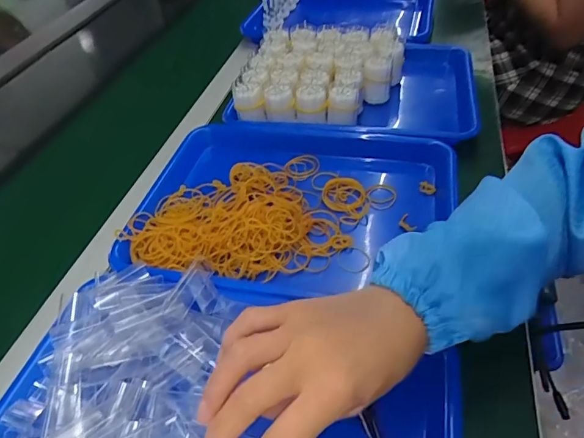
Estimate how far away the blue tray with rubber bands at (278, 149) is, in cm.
49.4
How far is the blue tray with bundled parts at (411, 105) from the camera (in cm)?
64.9
